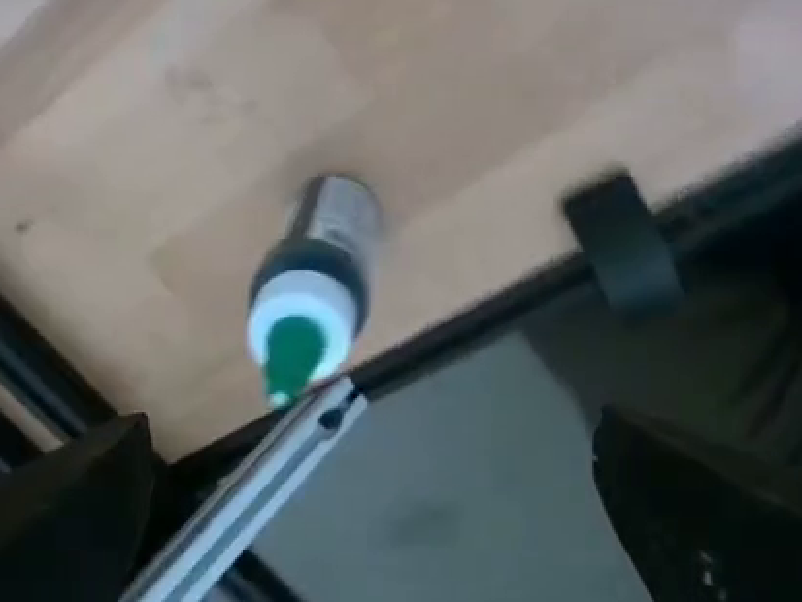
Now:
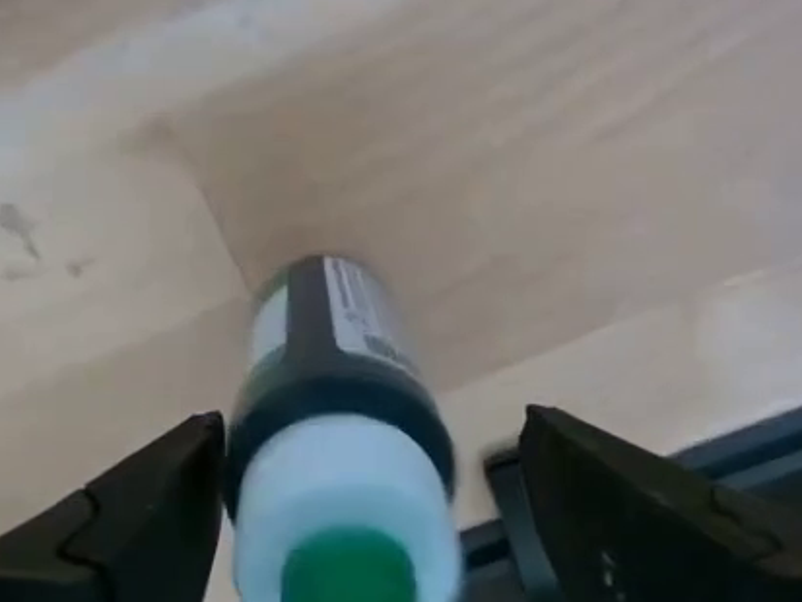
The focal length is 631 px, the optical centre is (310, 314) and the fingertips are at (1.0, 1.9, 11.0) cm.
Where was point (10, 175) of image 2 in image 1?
[193, 51]
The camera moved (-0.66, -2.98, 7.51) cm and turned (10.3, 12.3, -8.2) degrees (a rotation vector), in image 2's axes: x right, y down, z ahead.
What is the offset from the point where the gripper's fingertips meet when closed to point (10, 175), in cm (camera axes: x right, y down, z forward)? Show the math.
Match in image 1: (193, 51)
Lens distortion: small
Without the rotation = (193, 51) rotated by (-10.3, -12.3, 8.2) degrees = (89, 142)
Parallax in x = 89 − 10 = 79 px
Pixels from centre = 89 − 310 = -221 px
Depth = (focal length × move right − pixels from centre × move ahead) ÷ parallax = (631 × (-0.66) − (-221) × 7.51) ÷ 79 = (-416.46 − (-1659.71)) ÷ 79 = 1243.25 ÷ 79 = 15.7 cm
Right of the camera = (x − centre x) × depth ÷ focal length = (10 − 310) × 15.7 ÷ 631 = -7.5 cm
Down from the camera = (y − centre y) × depth ÷ focal length = (175 − 314) × 15.7 ÷ 631 = -3.5 cm
Offset = (right, down, depth) − fingertips = (-7.5, -3.5, 15.7) − (1.0, 1.9, 11.0) = (-8.5, -5.4, 4.7) cm
Would the fingertips close on that exact spot? no
